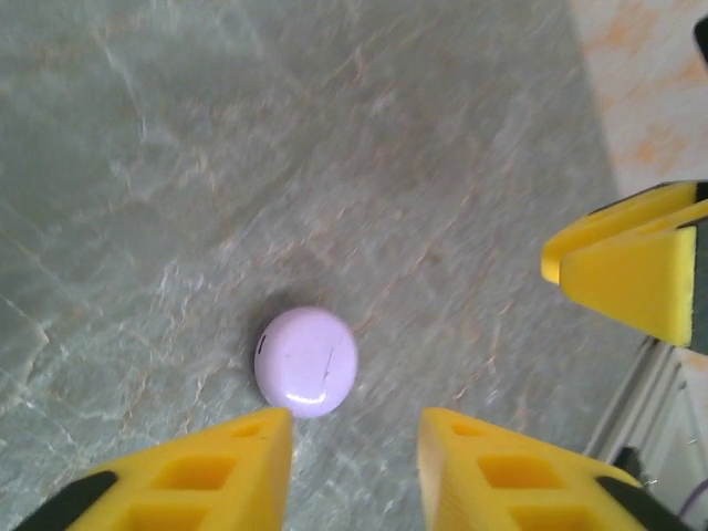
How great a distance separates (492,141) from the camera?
34.3cm

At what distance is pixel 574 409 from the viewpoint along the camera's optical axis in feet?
1.25

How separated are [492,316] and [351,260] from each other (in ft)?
0.45

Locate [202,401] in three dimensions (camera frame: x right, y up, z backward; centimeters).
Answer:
(-6.0, -5.5, -17.8)

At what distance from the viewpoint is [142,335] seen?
166 millimetres

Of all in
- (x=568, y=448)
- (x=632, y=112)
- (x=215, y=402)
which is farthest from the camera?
(x=632, y=112)

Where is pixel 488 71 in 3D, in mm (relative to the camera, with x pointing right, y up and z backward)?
(113, 158, -351)

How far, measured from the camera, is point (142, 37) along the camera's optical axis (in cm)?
17.8

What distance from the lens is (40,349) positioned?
145mm

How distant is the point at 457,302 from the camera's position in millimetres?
292

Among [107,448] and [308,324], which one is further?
[308,324]

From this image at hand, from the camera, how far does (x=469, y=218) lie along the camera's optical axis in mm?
312

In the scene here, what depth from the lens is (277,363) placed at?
18.0 centimetres

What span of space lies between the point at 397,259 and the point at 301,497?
13.6 centimetres

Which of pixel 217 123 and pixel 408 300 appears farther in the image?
pixel 408 300

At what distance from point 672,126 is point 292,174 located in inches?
19.85

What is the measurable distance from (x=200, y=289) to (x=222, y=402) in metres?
0.05

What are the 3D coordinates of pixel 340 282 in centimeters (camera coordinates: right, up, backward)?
(-0.4, -0.9, -23.0)

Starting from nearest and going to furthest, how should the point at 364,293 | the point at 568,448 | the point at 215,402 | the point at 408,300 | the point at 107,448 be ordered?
the point at 107,448 < the point at 215,402 < the point at 364,293 < the point at 408,300 < the point at 568,448

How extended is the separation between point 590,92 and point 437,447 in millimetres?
538

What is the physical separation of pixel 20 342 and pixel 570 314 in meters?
0.40

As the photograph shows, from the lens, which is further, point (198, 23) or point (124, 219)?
point (198, 23)

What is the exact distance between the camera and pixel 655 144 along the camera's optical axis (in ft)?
1.69
